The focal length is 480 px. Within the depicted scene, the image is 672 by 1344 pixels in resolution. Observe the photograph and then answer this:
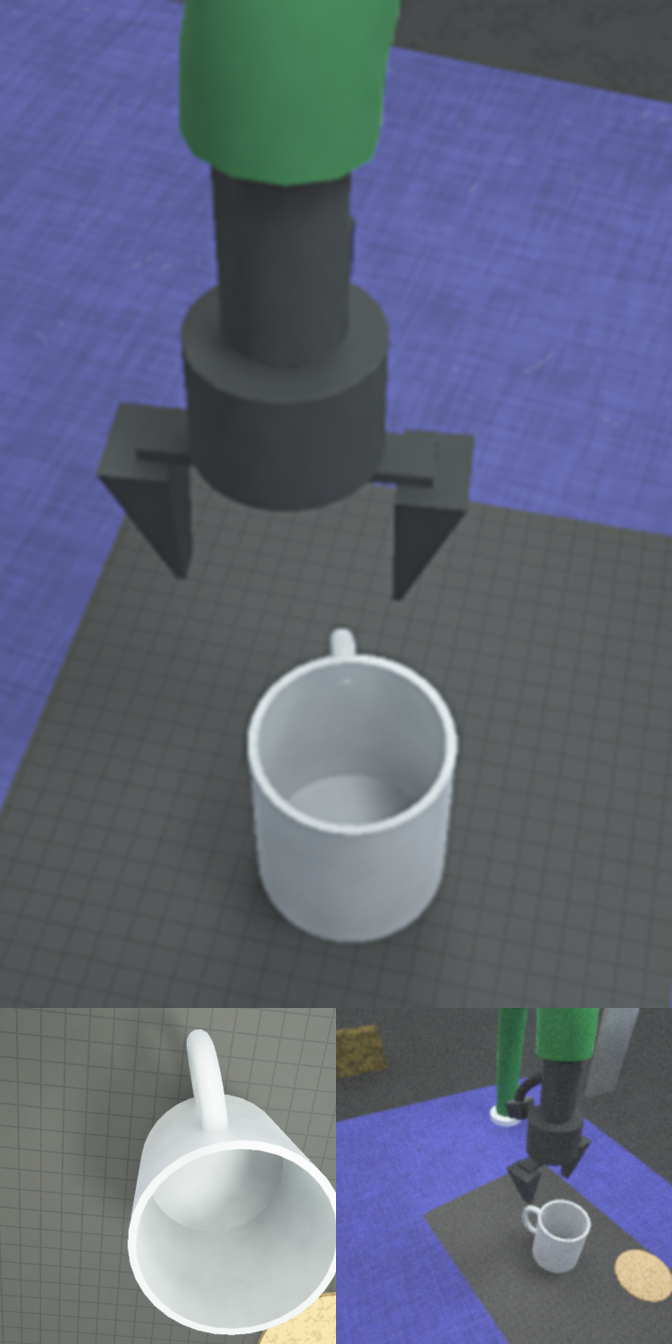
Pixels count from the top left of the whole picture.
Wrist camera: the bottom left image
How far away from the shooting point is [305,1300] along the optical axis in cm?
19.3

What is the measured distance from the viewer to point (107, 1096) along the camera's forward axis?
264 millimetres

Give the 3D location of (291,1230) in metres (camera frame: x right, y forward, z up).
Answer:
(0.062, 0.237, -0.027)

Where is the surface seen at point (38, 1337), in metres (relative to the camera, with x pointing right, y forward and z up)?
(-0.088, 0.316, -0.109)

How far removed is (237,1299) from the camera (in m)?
0.22

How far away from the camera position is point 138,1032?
9.95 inches

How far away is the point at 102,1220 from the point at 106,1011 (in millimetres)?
119

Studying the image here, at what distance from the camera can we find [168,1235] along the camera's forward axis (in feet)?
0.85

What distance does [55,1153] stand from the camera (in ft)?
0.90

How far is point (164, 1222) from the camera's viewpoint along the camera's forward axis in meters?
0.27

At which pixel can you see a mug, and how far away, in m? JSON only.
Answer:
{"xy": [230, 1212], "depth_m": 0.282}

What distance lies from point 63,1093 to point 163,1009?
0.07 metres

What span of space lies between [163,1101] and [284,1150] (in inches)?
4.23

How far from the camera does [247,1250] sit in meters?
0.26
